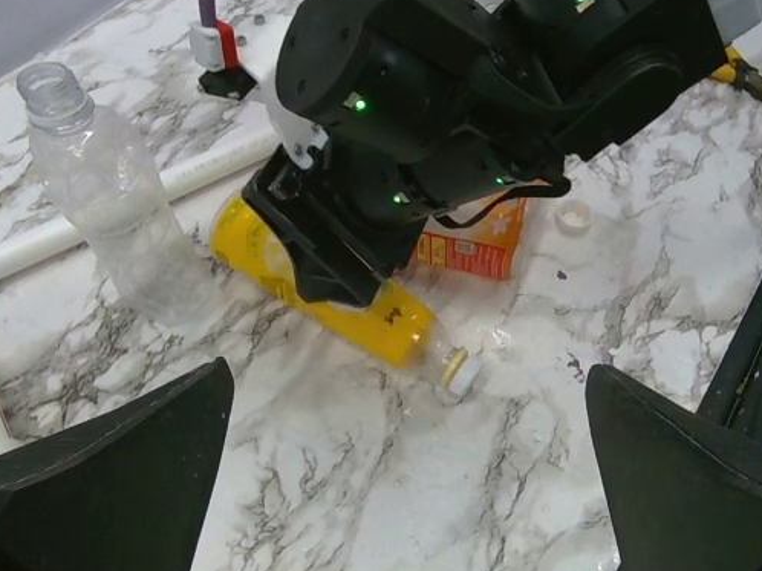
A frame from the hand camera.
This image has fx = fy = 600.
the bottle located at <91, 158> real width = 5.7 cm
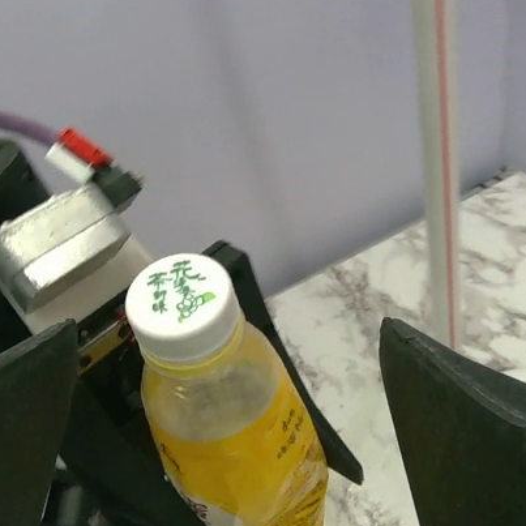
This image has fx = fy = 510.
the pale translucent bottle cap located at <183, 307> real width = 2.8 cm
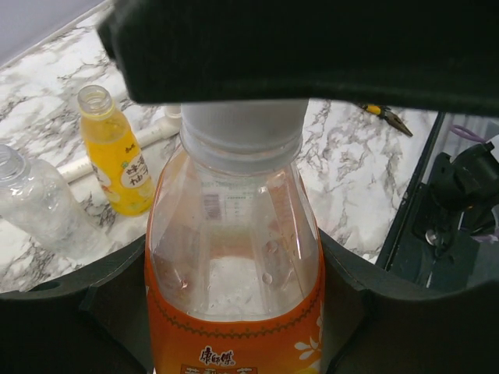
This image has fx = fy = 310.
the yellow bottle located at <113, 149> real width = 5.2 cm
